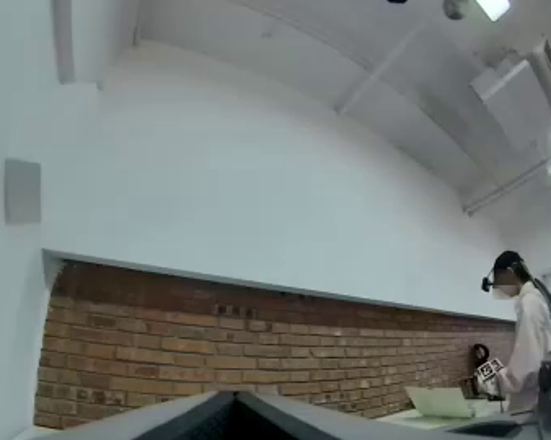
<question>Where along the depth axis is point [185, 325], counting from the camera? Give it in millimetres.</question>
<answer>It's about 903mm away.</answer>
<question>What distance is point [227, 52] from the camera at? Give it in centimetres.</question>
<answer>Estimated at 180.1cm.</answer>
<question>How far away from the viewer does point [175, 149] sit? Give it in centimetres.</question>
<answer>Roughly 114.7cm from the viewpoint.</answer>
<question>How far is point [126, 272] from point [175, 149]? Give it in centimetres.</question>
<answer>Just about 63.8cm.</answer>
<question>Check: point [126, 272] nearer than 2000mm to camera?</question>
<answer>Yes.</answer>
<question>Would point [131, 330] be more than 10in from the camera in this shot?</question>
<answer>Yes.</answer>
